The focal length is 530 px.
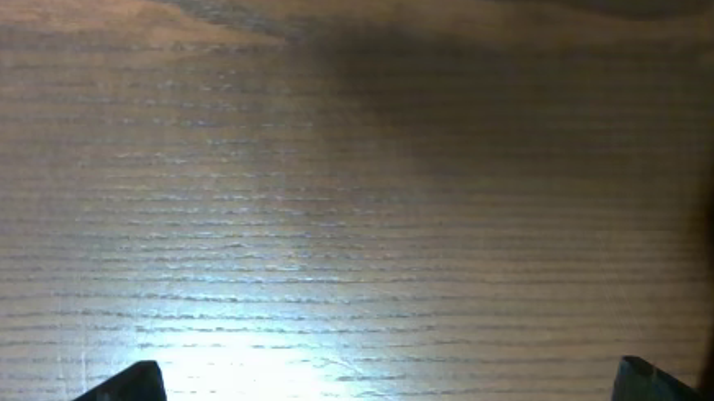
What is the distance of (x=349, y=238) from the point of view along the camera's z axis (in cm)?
17.6

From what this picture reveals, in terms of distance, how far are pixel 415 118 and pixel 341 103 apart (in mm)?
24

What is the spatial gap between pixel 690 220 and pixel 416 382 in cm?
10.9

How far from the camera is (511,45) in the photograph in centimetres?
17.3

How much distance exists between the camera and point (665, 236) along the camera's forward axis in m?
0.18

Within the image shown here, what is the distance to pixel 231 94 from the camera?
0.17 meters

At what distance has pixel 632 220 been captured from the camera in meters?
0.18

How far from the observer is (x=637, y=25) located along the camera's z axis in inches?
6.79

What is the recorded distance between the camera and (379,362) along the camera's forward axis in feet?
0.58

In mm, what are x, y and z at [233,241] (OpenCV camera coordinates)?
(-40, 13, 176)

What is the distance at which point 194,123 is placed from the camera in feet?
0.57

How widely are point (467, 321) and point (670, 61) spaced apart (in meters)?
0.11

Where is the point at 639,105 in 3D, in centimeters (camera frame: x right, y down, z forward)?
(9.5, -3.2, 17.4)

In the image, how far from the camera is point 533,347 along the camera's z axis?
0.18 m

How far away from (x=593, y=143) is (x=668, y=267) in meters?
0.05

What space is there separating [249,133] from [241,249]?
38 mm

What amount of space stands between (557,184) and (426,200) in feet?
0.15

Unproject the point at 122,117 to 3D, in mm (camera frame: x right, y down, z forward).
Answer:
(-74, -27, 173)
